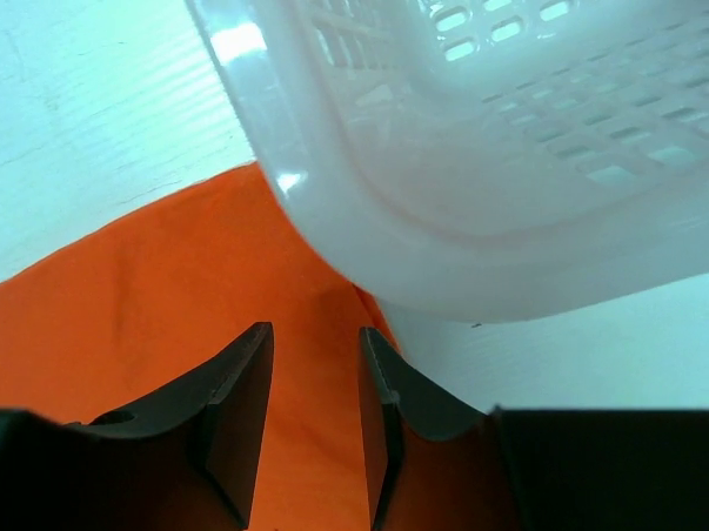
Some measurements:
[INFO] the orange cloth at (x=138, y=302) distance from fingertips: 9 cm
